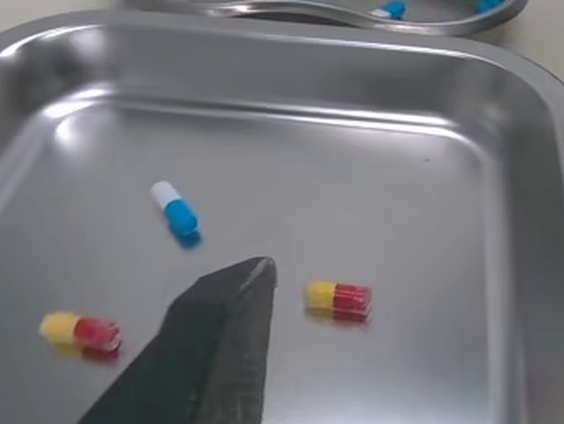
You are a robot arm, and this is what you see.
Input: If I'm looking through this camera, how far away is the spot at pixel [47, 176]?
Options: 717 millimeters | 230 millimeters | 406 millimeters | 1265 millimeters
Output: 230 millimeters
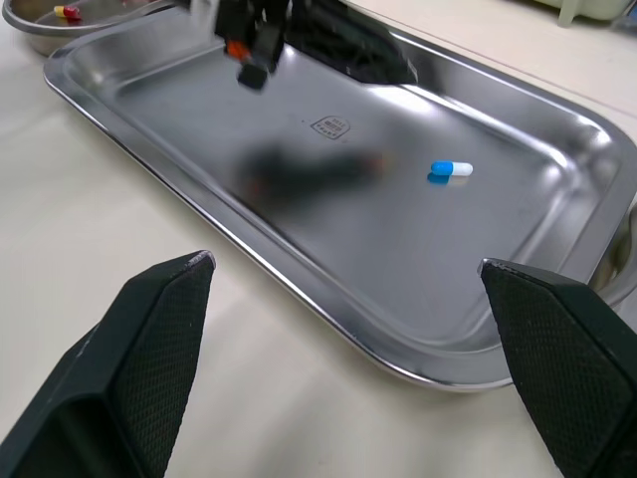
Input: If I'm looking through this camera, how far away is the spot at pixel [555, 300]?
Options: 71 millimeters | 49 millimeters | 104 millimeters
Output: 71 millimeters
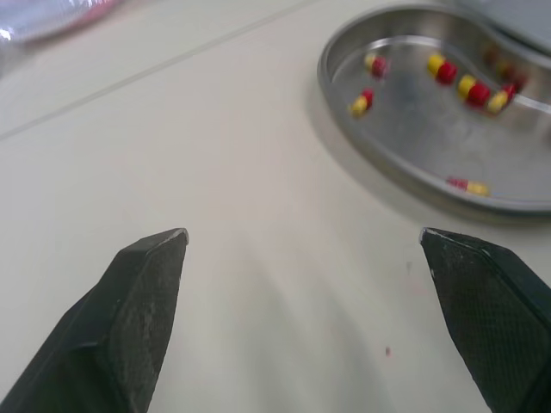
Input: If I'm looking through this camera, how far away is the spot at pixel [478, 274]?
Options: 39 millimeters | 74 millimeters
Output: 74 millimeters
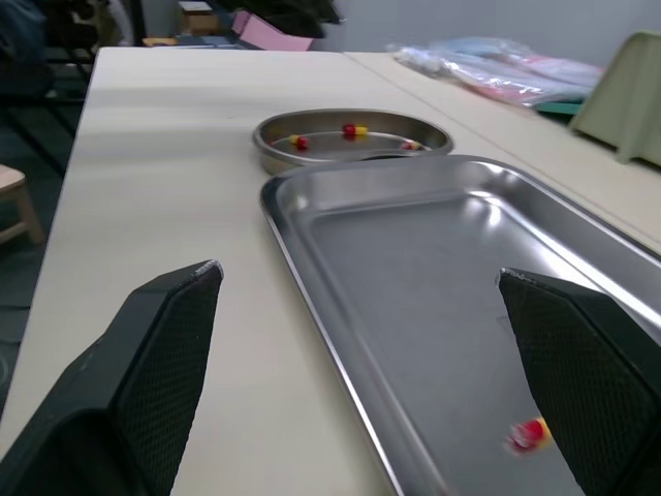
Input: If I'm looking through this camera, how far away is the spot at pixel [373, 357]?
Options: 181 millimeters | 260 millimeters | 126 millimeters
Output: 181 millimeters
